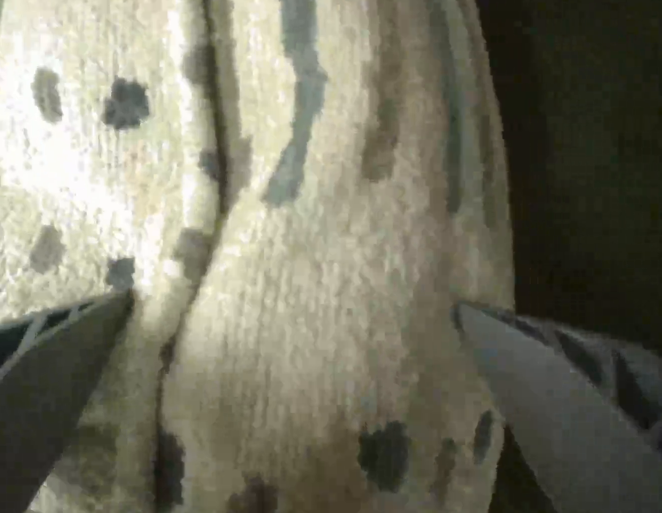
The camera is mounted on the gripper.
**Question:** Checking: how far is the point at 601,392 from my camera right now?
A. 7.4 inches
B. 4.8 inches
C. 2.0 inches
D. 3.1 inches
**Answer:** D

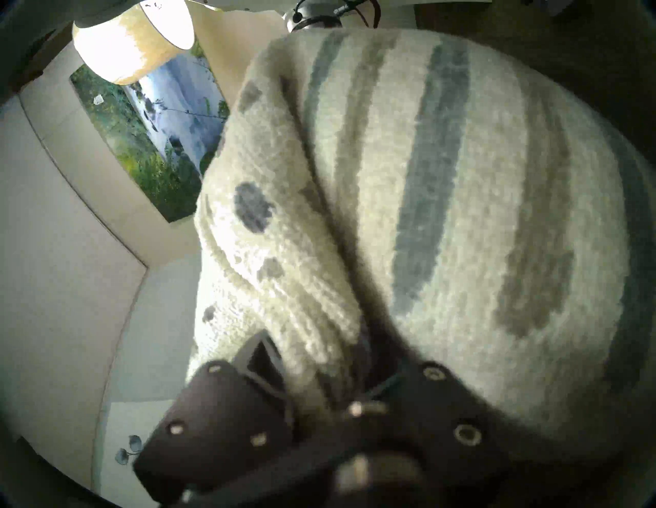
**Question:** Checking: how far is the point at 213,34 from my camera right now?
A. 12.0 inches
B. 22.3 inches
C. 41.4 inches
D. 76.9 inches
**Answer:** C

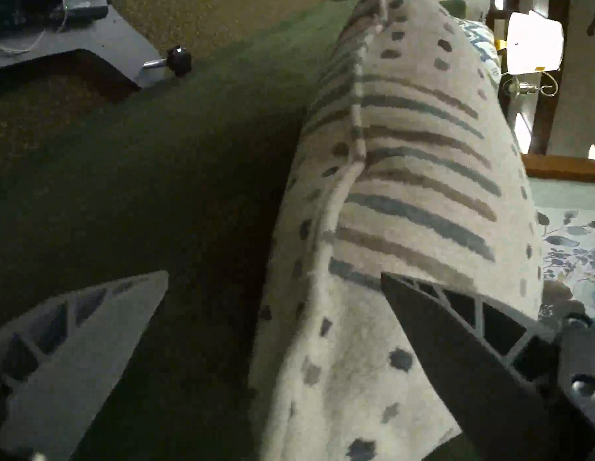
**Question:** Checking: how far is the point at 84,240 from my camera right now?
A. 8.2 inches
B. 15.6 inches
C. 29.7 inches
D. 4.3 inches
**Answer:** A

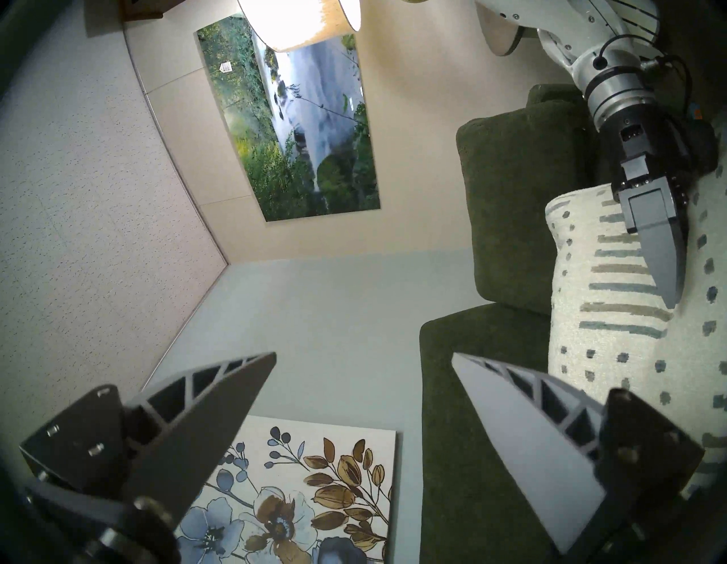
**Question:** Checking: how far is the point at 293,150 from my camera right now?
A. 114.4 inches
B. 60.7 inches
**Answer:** B

